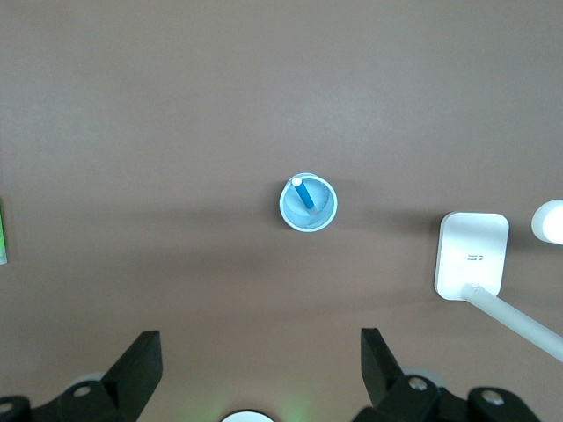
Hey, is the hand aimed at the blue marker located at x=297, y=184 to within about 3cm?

no

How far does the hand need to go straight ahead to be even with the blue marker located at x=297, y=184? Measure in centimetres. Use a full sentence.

Looking down the gripper's axis, the fingertips are behind the blue marker located at x=297, y=184 by 41.0cm.

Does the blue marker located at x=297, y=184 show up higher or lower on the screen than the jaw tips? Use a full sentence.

The blue marker located at x=297, y=184 is higher in the picture.

